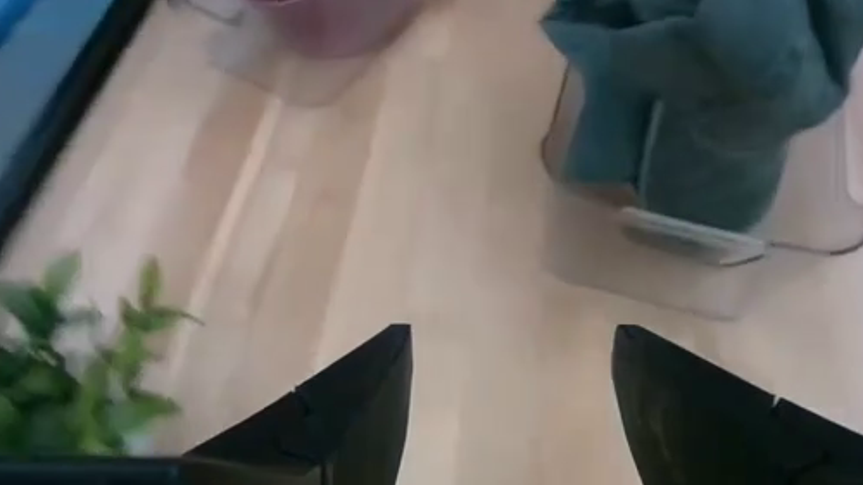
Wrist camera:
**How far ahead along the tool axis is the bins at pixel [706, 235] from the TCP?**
24.4 centimeters

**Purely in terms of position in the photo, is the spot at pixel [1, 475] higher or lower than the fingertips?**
lower

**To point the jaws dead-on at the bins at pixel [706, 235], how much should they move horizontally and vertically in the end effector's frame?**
15.5 centimeters to the right, then 5.5 centimeters down

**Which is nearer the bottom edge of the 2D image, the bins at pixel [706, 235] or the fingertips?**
the fingertips

